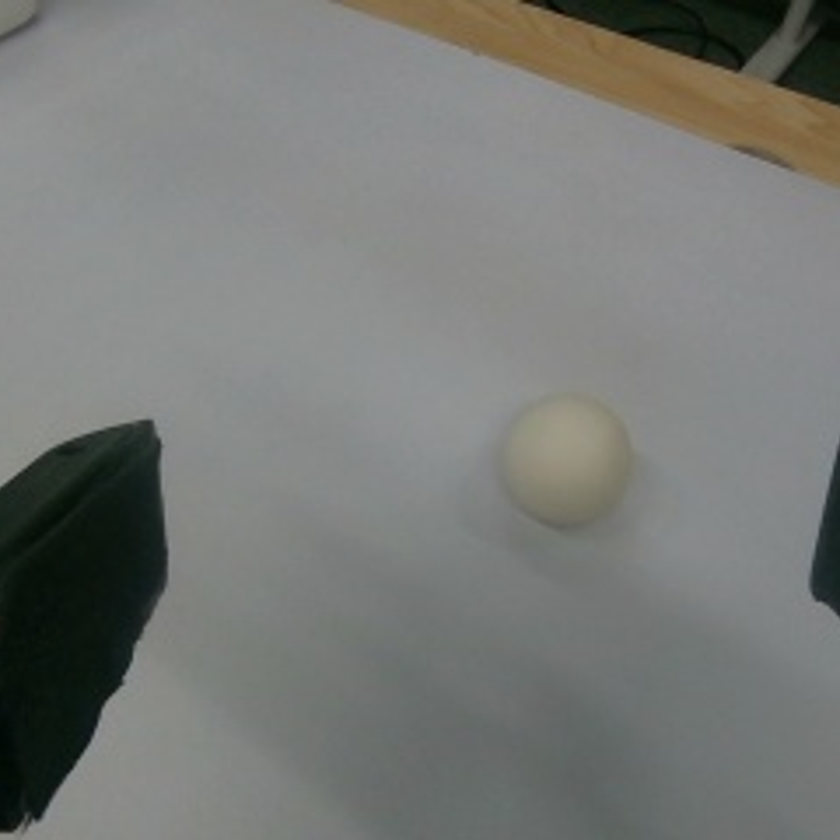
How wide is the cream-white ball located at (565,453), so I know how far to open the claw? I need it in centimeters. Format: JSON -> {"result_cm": 3.9}
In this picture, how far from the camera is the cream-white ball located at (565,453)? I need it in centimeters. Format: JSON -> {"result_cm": 22.4}
